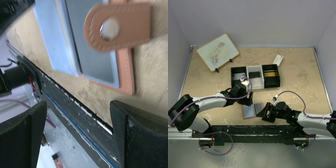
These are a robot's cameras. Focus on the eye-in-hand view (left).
Of the spot at pixel (111, 55) and the dark card at (88, 56), the more distant from the viewpoint is the dark card at (88, 56).
The spot at pixel (93, 35) lies at roughly 66 mm from the camera.
The z-distance from the camera to the spot at pixel (137, 58) is 104 mm.
The actual distance between the spot at pixel (116, 150) and the spot at pixel (86, 95) is close to 79 mm.
